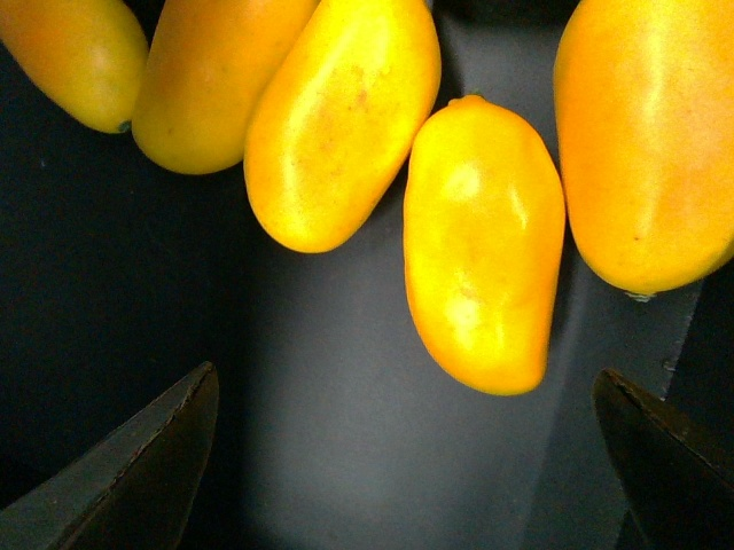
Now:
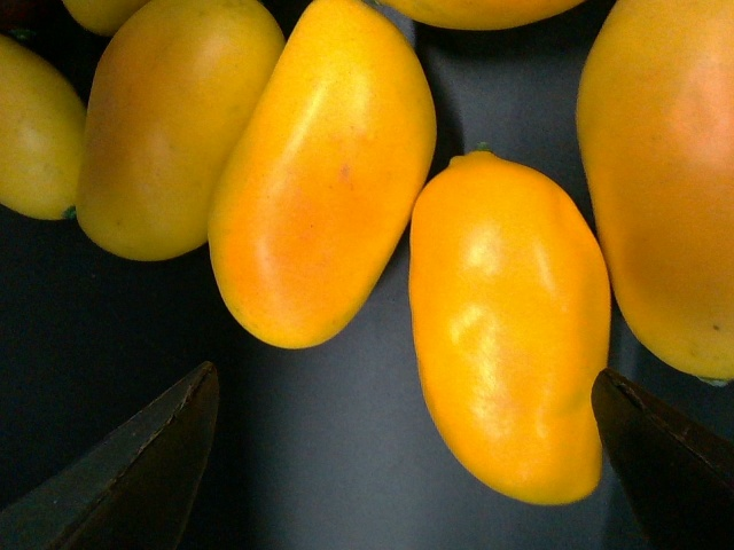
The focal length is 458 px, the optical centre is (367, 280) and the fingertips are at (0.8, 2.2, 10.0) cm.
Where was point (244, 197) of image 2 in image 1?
[278, 112]
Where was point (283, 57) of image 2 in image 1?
[323, 1]
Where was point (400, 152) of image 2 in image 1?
[409, 87]
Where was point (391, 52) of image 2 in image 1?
[410, 4]
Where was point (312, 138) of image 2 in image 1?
[339, 67]
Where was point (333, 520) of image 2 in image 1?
[318, 424]
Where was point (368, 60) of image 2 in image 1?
[391, 8]
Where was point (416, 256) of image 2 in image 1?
[413, 178]
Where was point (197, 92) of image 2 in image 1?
[250, 24]
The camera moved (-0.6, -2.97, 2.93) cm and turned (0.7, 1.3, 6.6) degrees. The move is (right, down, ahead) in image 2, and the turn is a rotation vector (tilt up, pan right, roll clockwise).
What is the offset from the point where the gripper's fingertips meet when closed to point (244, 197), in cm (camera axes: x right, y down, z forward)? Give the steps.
Same point in image 1: (278, 112)
Lens distortion: small
Corrected for the turn = (278, 112) rotated by (-0.7, -1.3, -6.6) degrees = (249, 129)
Disparity in y = 129 - 197 = -68 px
Pixels from centre = 129 - 280 = -151 px
Depth = (focal length * move down - pixels from centre * move ahead) / disparity = (458 * (-2.97) - (-151) * 2.93) / (-68) = (-1360.26 - (-442.43)) / (-68) = -917.83 / (-68) = 13.5 cm
Right of the camera = (x - centre x) * depth / focal length = (244 - 367) * 13.5 / 458 = -3.6 cm
Down from the camera = (y - centre y) * depth / focal length = (197 - 280) * 13.5 / 458 = -2.4 cm
Offset = (right, down, depth) - fingertips = (-3.6, -2.4, 13.5) - (0.8, 2.2, 10.0) = (-4.4, -4.6, 3.5) cm
Between the fingers? no
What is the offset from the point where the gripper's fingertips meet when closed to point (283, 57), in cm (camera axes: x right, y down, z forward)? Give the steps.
Same point in image 1: (323, 1)
Lens distortion: small
Corrected for the turn = (323, 1) rotated by (-0.7, -1.3, -6.6) degrees = (282, 15)
Disparity in y = 15 - 57 = -42 px
Pixels from centre = 15 - 280 = -265 px
Depth = (focal length * move down - pixels from centre * move ahead) / disparity = (458 * (-2.97) - (-265) * 2.93) / (-42) = (-1360.26 - (-776.45)) / (-42) = -583.81 / (-42) = 13.9 cm
Right of the camera = (x - centre x) * depth / focal length = (283 - 367) * 13.9 / 458 = -2.5 cm
Down from the camera = (y - centre y) * depth / focal length = (57 - 280) * 13.9 / 458 = -6.8 cm
Offset = (right, down, depth) - fingertips = (-2.5, -6.8, 13.9) - (0.8, 2.2, 10.0) = (-3.3, -9.0, 3.9) cm
Between the fingers? no
